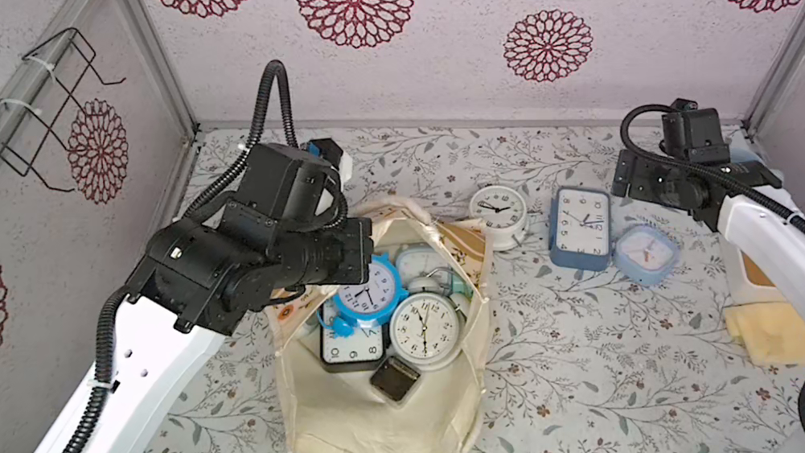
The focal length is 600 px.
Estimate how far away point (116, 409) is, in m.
0.396
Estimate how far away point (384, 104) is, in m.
1.244
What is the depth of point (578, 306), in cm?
97.5
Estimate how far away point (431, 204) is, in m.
1.106
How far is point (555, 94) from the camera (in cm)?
122.9
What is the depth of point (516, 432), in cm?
85.0
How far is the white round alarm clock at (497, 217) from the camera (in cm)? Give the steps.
Actual span ≈ 11.4 cm
Endpoints: (497, 185), (497, 249)
Span in pixels = 249 − 185 = 64 px
Depth = focal length × actual span / span in pixels = 600 × 11.4 / 64 = 106.9 cm
